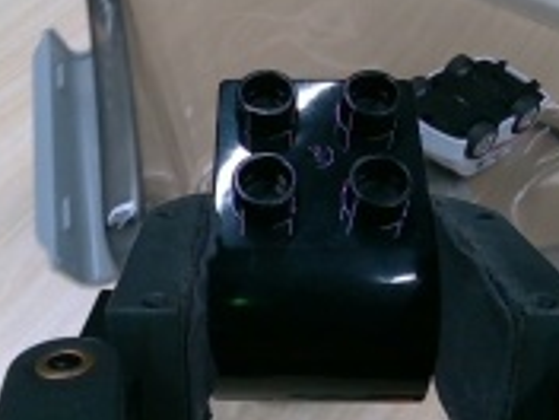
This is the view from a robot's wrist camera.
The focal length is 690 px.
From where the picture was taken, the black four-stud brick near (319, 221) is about 10 centimeters away.
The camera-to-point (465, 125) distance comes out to 28 centimeters.
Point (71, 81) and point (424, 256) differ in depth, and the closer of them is point (424, 256).
